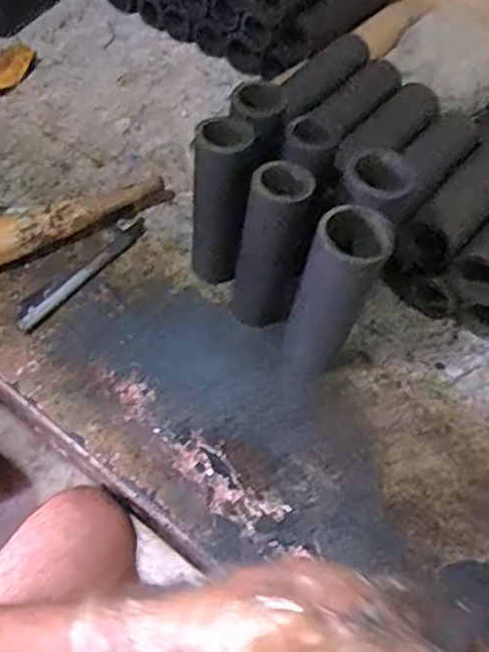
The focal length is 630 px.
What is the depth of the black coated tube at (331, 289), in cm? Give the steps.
Endpoints: (369, 208), (290, 369)
Actual size ≈ 16.1 cm
Size in the image = √((369 - 290)² + (369 - 208)²) = 179 px
Depth = focal length × actual size / size in the image = 630 × 16.1 / 179 = 56.7 cm
